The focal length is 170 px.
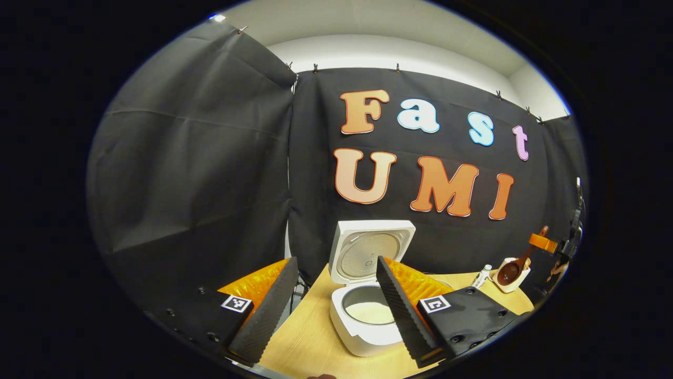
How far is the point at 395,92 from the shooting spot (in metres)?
0.741

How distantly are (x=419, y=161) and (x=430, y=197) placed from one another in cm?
20.4

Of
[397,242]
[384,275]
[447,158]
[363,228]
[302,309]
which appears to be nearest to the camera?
[384,275]

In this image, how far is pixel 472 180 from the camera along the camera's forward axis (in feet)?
2.139

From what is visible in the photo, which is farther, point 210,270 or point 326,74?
point 326,74

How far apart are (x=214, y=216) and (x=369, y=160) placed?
740 millimetres

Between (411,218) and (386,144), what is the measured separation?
0.434 meters

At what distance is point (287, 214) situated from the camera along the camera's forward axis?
966 millimetres

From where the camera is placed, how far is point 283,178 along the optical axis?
0.903 metres

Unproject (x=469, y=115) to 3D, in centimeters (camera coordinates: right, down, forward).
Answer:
(73.3, -47.5, 62.3)

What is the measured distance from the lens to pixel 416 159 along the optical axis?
0.741 m

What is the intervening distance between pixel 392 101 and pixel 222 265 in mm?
1199

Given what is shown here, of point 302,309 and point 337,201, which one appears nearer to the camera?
point 302,309

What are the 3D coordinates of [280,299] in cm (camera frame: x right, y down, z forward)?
(-4.2, 9.1, 9.5)

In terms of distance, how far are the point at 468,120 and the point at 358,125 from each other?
2.077 ft

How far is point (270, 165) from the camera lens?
0.790 meters

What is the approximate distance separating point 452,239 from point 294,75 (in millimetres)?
1493

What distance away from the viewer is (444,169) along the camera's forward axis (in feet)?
2.299

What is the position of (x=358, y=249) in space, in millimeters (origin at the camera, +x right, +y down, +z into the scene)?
(49, 155, 368)

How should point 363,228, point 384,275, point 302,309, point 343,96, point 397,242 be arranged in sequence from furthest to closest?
1. point 343,96
2. point 302,309
3. point 397,242
4. point 363,228
5. point 384,275

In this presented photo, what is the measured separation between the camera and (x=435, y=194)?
0.721m

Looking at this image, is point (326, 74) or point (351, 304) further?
point (326, 74)

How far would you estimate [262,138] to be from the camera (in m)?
0.708
